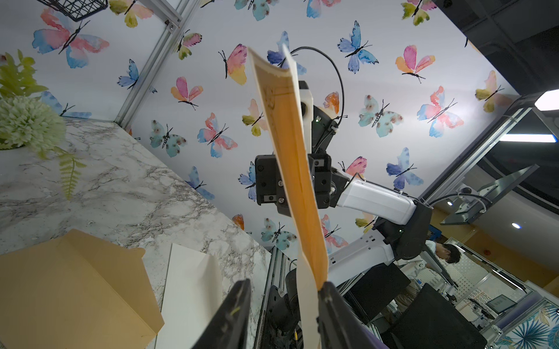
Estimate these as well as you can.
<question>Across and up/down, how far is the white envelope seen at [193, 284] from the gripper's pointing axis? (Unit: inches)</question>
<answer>left: 7.8 in and down: 12.0 in</answer>
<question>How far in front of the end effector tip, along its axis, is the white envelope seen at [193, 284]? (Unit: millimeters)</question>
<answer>226 mm</answer>
